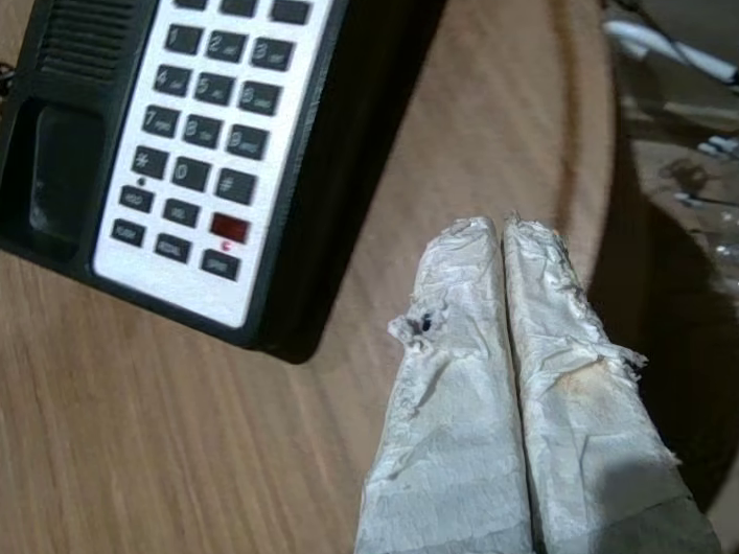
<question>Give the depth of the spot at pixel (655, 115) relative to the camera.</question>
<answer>74.9 centimetres</answer>
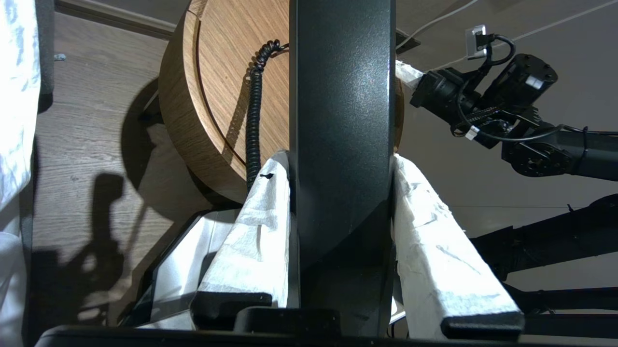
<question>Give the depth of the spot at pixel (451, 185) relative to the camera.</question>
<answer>104.3 centimetres</answer>
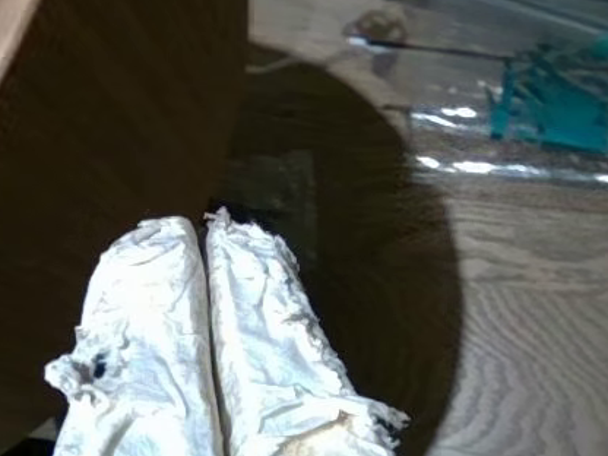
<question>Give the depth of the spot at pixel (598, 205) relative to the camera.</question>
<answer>77.6 centimetres</answer>
